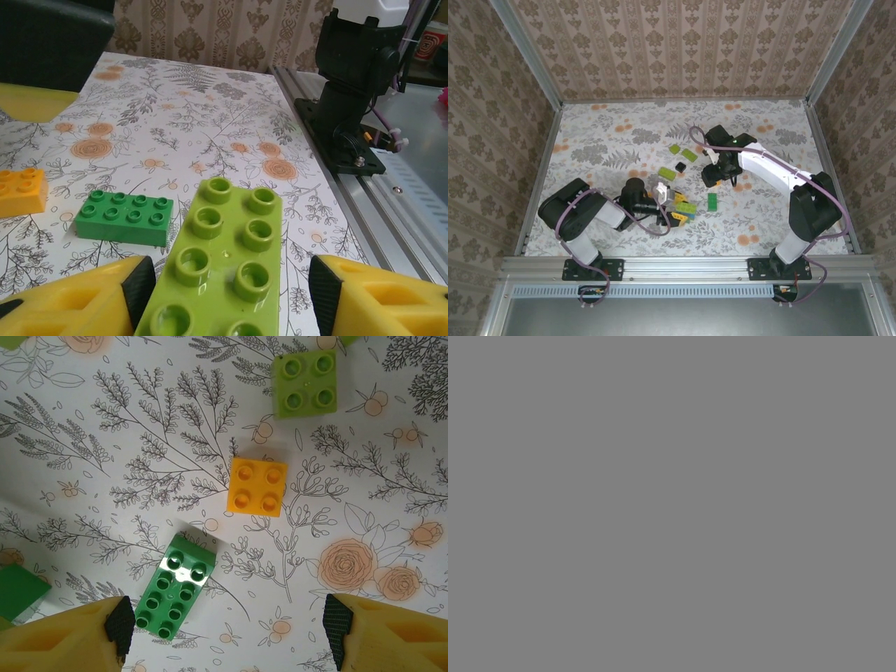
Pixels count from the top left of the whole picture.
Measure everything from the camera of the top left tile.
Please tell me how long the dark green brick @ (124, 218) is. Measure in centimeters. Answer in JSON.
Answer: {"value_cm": 6.3}
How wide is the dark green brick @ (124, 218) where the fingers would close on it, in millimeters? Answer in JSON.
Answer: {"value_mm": 35}
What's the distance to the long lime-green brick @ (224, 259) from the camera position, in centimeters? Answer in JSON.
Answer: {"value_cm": 7.7}
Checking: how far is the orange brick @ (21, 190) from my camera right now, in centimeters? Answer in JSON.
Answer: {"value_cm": 19.7}
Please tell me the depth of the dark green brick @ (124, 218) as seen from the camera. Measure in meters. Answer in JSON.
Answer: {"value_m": 0.193}
